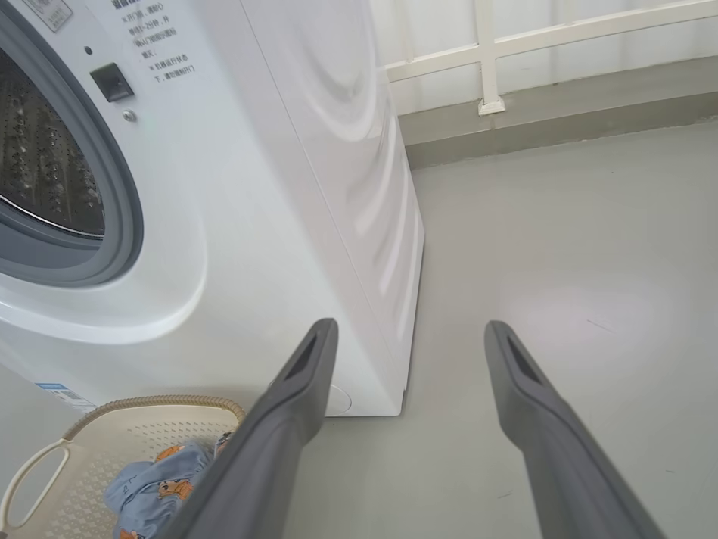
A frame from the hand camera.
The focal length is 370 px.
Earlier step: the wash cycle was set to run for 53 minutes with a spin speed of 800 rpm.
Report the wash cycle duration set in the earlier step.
The wash cycle was set to run for 53 minutes.

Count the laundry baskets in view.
There is one laundry basket.

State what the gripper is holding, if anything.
The gripper is not holding anything; its jaws are open and empty.

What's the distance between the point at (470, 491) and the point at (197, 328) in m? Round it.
0.35m.

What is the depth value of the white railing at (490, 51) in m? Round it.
0.92m.

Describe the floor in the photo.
The floor is a smooth, plain grey surface with a slight shine.

